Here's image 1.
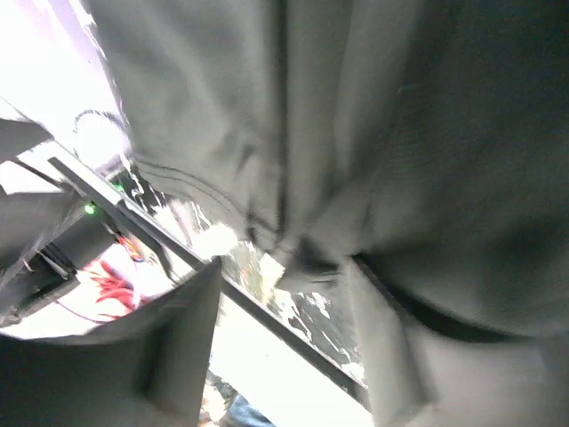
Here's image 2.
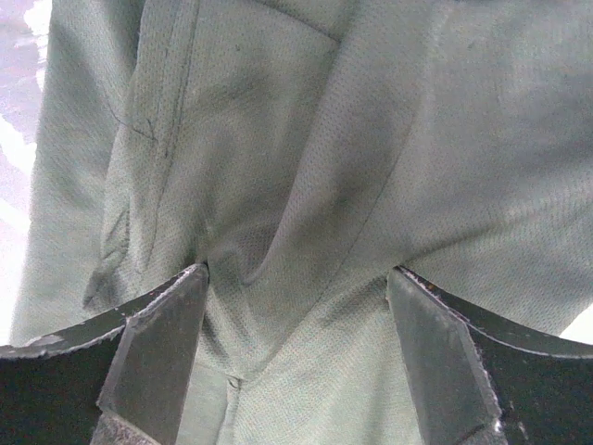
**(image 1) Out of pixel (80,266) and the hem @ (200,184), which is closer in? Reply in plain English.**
Checking pixel (80,266) against the hem @ (200,184), the one with less depth is the hem @ (200,184).

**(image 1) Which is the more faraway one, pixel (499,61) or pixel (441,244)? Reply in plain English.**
Looking at pixel (499,61) and pixel (441,244), the one further back is pixel (441,244).

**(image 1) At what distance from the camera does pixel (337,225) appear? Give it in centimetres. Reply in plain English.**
The camera is separated from pixel (337,225) by 14.2 cm.

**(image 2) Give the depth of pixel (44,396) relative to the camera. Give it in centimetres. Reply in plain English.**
Pixel (44,396) lies at roughly 5.6 cm from the camera.

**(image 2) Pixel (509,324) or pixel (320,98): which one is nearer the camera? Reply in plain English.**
Looking at pixel (509,324) and pixel (320,98), the camera sits closer to pixel (509,324).

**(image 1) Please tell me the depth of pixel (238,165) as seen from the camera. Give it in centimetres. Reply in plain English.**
The distance between the lens and pixel (238,165) is 16.0 cm.

